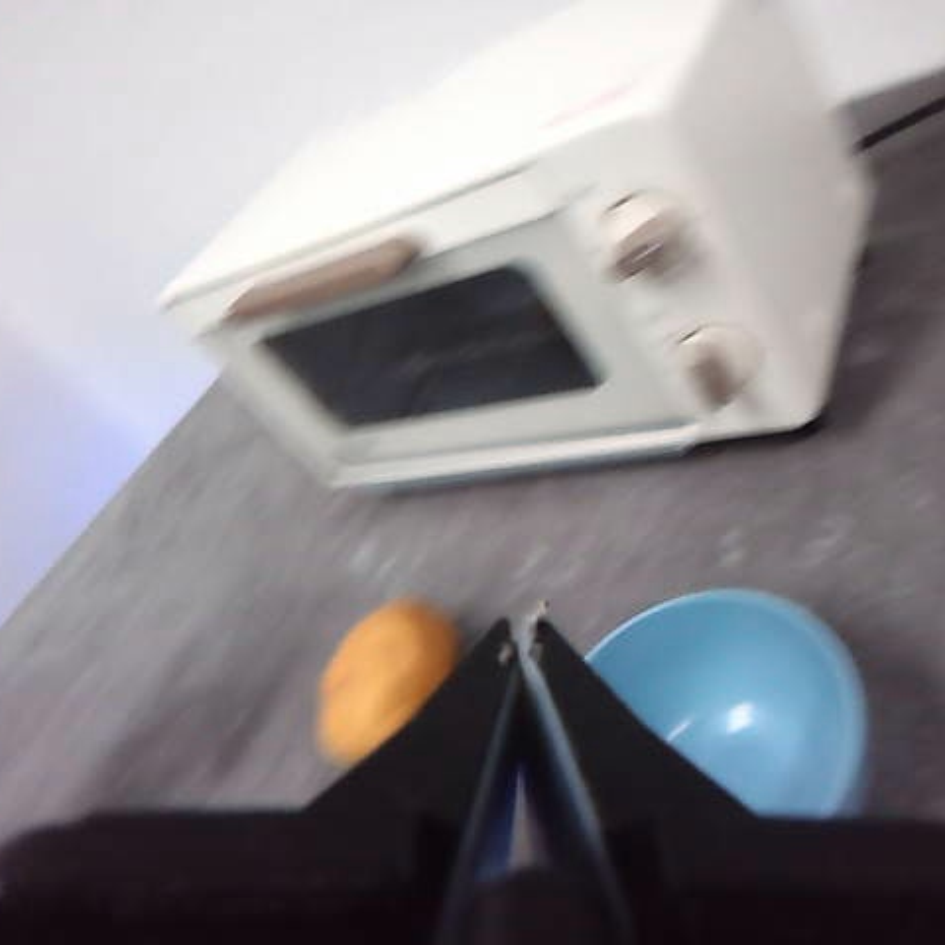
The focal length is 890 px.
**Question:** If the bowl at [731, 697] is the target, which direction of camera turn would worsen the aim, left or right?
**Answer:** left

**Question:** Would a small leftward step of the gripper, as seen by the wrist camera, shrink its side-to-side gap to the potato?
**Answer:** yes

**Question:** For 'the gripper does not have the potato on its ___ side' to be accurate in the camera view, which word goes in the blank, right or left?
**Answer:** right

